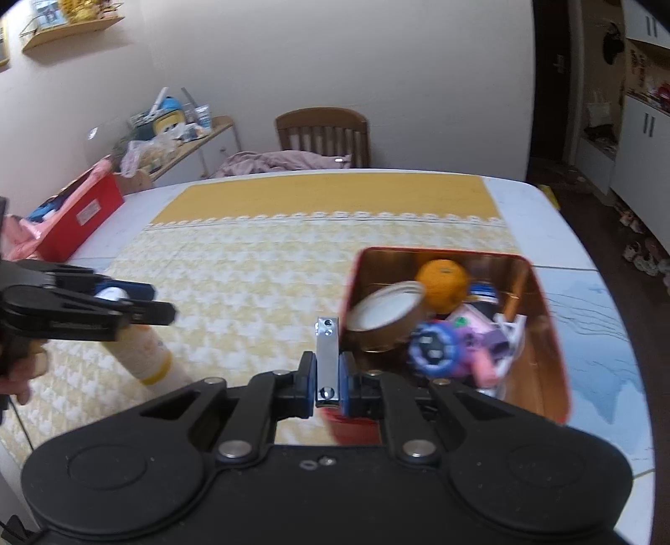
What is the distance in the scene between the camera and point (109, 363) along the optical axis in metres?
0.324

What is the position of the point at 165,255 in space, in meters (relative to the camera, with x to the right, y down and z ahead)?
(-0.280, -0.053, 0.487)

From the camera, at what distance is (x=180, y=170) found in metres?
0.916

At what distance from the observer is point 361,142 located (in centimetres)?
101.2

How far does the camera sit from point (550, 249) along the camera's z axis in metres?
0.371

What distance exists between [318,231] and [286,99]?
965 millimetres

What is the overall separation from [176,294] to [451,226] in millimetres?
410

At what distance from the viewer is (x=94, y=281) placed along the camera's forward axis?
0.732 ft

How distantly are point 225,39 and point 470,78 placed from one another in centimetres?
99.8

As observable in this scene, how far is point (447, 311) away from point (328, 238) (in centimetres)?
22.1

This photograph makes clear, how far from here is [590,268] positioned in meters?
0.331

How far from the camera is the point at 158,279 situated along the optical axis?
0.438 m

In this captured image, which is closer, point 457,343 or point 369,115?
point 457,343

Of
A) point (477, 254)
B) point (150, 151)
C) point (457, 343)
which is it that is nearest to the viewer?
point (457, 343)

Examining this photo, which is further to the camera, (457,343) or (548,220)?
(548,220)

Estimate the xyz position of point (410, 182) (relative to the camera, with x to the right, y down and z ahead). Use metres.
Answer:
(0.154, -0.191, 0.543)

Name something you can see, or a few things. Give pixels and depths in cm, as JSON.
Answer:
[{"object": "red rectangular tin", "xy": [557, 348], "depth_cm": 19.5}, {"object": "small silver metal nail clipper", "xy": [326, 356], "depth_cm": 13.3}]

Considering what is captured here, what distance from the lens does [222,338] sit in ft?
1.098
